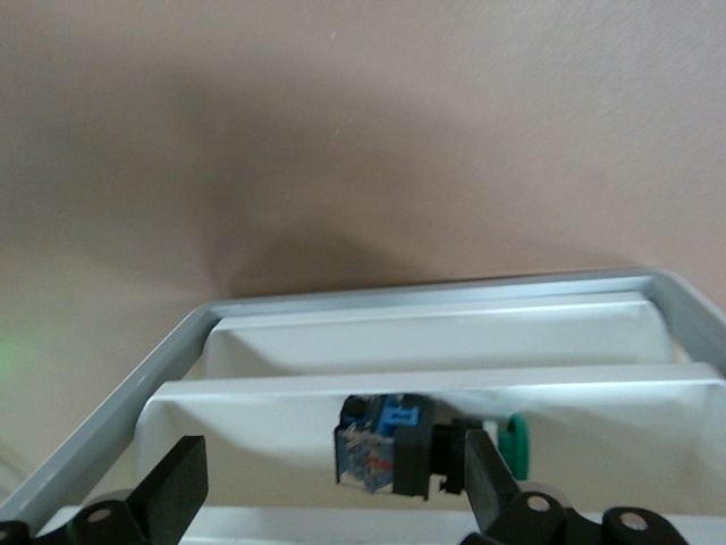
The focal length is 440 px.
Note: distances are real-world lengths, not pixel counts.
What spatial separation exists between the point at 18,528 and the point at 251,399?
0.111 metres

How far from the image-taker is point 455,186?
0.237 meters

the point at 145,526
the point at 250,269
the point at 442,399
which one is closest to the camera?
the point at 145,526

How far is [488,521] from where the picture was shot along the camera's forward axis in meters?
0.118

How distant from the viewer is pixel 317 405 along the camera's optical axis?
7.83 inches

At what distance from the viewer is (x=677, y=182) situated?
216 millimetres

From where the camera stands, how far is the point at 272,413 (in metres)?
0.206

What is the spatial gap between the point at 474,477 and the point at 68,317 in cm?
33.1

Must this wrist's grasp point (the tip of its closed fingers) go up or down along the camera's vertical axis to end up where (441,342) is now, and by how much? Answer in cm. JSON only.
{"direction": "up", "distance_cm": 2.5}

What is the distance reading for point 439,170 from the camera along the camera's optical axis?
0.235m

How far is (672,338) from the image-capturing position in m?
0.205

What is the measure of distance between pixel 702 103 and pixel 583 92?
52 millimetres

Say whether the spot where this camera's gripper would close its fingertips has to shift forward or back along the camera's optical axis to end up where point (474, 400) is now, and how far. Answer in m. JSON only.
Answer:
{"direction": "forward", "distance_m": 0.020}

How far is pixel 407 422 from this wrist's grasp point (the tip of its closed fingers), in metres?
0.030

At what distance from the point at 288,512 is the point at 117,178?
22.9cm

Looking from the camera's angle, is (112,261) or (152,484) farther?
(112,261)

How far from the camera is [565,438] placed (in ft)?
0.602

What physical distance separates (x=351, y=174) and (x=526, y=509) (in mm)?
186

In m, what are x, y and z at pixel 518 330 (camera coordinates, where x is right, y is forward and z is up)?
(0.083, 0.239, -0.029)

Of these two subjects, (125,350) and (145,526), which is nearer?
(145,526)

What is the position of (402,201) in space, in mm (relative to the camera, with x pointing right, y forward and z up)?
(20, 246, 42)

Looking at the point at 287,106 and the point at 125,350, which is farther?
the point at 125,350

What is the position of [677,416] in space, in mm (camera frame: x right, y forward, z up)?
(121, 169, -54)

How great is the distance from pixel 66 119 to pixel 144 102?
0.182ft

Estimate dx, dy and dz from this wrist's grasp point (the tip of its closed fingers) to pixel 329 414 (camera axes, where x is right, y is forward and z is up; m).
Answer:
(-0.006, 0.035, 0.000)

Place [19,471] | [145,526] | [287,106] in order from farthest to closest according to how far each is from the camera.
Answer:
[19,471] > [287,106] > [145,526]

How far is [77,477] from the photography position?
0.178m
